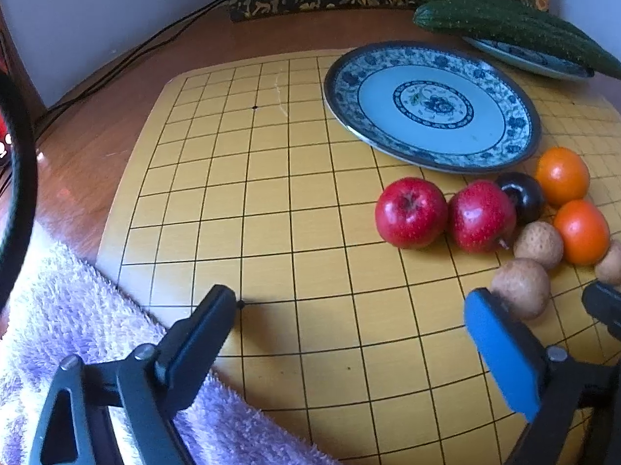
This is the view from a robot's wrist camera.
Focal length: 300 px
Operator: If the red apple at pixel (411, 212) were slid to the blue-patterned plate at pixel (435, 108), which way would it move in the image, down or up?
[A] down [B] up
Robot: B
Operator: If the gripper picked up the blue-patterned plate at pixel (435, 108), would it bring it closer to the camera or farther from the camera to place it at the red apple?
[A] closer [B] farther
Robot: A
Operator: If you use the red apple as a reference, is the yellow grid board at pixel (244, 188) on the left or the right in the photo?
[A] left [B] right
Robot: A
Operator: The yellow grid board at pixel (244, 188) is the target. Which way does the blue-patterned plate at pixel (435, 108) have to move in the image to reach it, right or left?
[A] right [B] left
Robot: B
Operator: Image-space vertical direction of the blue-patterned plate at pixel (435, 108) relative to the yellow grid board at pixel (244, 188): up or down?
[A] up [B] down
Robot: A
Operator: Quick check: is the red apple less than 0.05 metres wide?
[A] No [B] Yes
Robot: B
